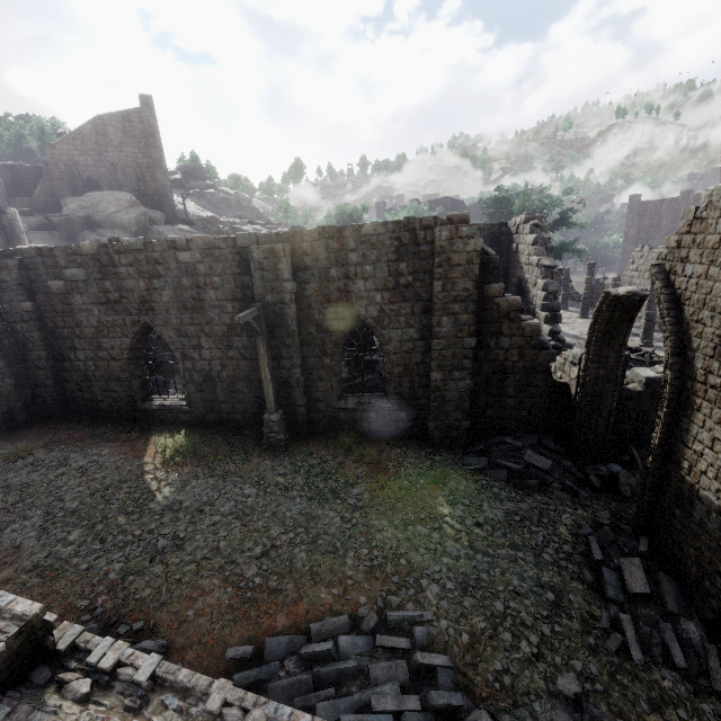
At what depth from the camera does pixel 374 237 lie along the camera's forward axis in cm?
1070

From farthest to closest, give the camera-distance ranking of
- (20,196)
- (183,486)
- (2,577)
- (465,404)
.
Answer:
(20,196)
(465,404)
(183,486)
(2,577)

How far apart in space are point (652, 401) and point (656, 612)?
679 centimetres

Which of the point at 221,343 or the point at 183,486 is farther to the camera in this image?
the point at 221,343

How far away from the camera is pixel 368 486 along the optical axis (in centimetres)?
999

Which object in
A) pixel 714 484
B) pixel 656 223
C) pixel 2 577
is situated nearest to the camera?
pixel 714 484

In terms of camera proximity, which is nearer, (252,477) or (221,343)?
(252,477)

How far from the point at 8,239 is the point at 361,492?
75.5 ft

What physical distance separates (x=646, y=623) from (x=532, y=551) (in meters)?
2.13

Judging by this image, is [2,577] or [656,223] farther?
[656,223]

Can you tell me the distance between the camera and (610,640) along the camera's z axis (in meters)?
6.40

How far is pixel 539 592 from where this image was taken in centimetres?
729

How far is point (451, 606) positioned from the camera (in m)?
7.03

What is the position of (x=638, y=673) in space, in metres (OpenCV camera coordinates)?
(4.64, 5.23, 6.03)

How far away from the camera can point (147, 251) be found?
11.8m

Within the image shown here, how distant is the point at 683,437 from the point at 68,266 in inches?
699

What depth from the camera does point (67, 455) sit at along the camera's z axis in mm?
11578

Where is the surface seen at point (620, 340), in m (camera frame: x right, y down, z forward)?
(7.01, -0.53, 9.73)

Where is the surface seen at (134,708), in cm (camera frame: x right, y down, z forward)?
(-243, 375, 388)

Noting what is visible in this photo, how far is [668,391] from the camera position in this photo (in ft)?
23.1

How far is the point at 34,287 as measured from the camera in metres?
12.8

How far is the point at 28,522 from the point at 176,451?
3.75 m

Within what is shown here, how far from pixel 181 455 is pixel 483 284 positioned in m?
10.8
